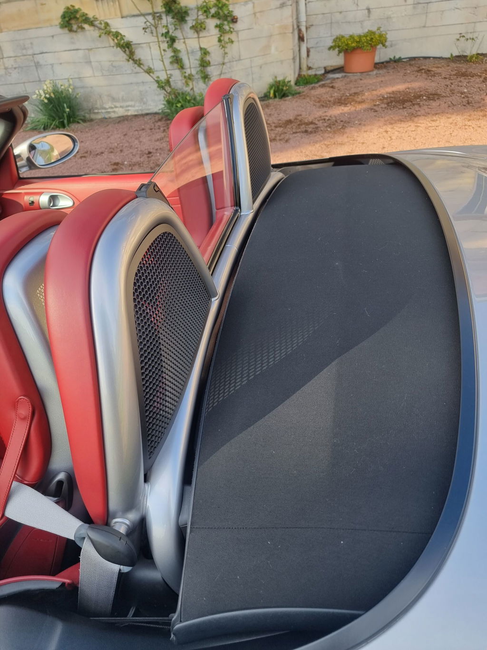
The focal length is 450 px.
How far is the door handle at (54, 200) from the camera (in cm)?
179.0
